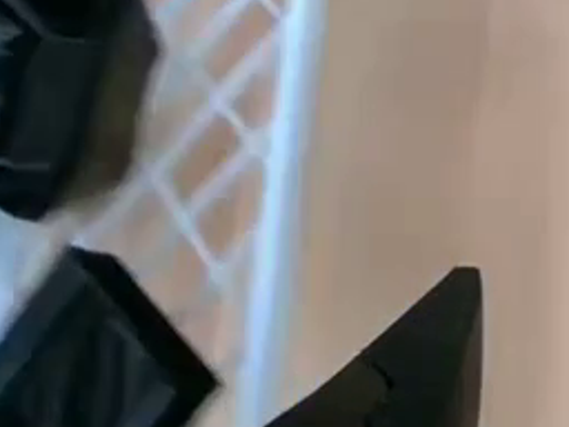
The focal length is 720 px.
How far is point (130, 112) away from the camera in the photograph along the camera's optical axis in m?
0.257

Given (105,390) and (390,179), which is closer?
(105,390)

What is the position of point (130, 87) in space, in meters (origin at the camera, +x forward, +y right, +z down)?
(0.255, -0.050, -0.042)

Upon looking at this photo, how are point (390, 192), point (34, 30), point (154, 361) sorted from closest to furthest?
1. point (154, 361)
2. point (34, 30)
3. point (390, 192)

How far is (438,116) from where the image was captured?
1.213ft

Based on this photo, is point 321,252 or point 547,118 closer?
point 547,118

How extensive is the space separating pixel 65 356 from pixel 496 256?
0.644 ft

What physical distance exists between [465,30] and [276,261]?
210mm

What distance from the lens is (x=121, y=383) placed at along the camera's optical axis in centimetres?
21.4

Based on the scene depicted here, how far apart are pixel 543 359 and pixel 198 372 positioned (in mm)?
174

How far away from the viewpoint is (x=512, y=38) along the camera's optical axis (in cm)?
35.6

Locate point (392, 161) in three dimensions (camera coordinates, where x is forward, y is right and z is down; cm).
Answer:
(37.9, 5.7, -2.8)

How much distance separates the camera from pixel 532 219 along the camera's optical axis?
0.330 metres

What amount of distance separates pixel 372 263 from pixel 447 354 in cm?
29.8

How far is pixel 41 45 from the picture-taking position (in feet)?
0.815

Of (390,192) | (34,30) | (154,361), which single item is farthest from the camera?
(390,192)

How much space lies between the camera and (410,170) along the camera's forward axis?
1.223ft

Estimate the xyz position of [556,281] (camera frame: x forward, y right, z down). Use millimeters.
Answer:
(317, 125, 32)

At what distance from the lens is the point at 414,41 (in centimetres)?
38.8

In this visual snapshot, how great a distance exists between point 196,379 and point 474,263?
0.577 ft

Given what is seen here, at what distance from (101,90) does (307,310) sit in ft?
0.605

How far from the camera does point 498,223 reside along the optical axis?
339 millimetres

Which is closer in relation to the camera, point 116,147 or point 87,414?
point 87,414
